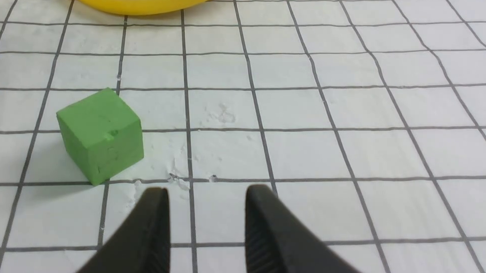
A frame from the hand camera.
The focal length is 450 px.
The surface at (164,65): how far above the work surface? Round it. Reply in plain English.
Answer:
It's 0 inches up.
